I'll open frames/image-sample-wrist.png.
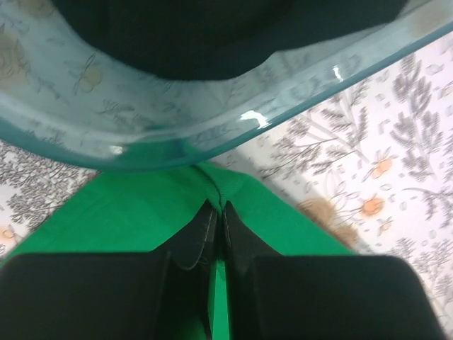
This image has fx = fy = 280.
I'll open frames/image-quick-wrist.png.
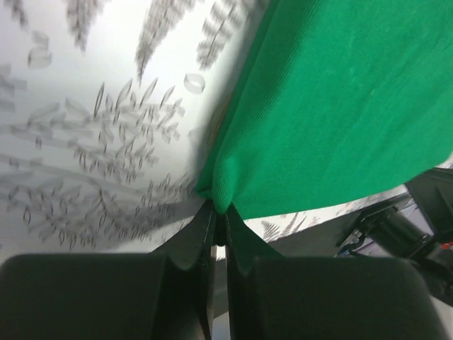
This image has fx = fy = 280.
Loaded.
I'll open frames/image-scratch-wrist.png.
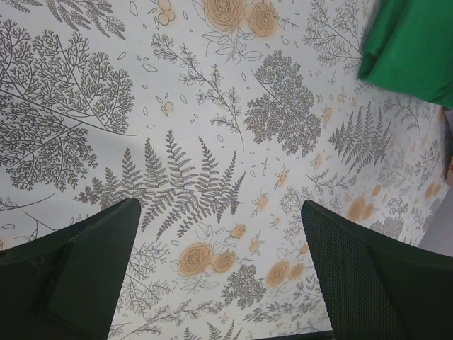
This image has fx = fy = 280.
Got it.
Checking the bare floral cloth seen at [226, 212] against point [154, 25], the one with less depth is point [154, 25].
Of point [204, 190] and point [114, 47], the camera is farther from point [204, 190].
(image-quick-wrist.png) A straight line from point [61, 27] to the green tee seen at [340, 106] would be 12.9 cm long.
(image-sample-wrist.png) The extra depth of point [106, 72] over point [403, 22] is 6.7 cm.
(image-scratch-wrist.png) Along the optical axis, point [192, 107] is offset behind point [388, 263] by 16.0 cm.
